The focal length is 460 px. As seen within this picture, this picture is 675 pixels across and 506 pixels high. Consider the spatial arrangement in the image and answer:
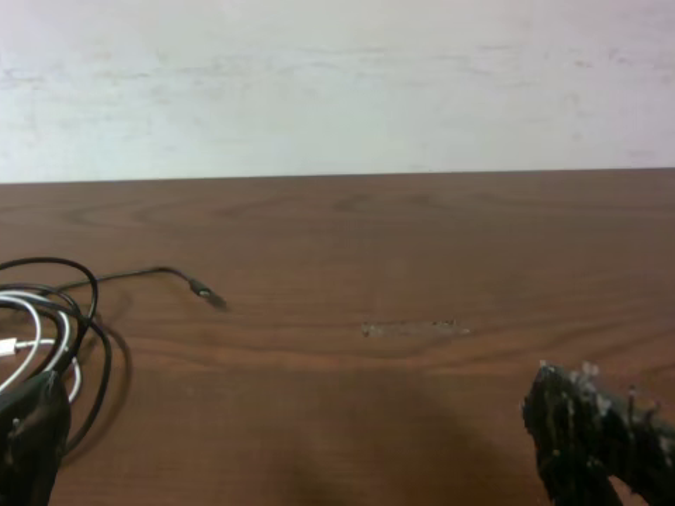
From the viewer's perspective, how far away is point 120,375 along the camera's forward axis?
315 mm

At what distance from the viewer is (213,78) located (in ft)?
1.789

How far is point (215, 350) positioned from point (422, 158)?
392mm

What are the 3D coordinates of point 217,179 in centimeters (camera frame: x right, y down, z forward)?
(-16.4, -10.0, 60.8)

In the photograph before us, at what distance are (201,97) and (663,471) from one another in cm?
58.0

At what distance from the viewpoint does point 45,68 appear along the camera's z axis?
53.0 centimetres

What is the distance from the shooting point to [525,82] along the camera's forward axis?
0.564m

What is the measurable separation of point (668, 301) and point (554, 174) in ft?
0.841

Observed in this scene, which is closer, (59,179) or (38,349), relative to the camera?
(38,349)

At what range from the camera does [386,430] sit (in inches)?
11.15

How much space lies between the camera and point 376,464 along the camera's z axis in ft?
0.865

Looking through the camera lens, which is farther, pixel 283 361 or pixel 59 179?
pixel 59 179

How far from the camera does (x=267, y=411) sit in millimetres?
292

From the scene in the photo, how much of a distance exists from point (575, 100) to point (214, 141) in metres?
0.449

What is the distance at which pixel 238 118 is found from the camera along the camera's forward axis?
0.573 metres

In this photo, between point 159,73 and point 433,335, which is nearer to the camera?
point 433,335

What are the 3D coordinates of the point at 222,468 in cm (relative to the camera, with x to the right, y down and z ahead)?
(-6.6, 12.5, 25.7)

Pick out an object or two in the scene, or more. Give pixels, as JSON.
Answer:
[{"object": "black cable", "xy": [55, 267]}]
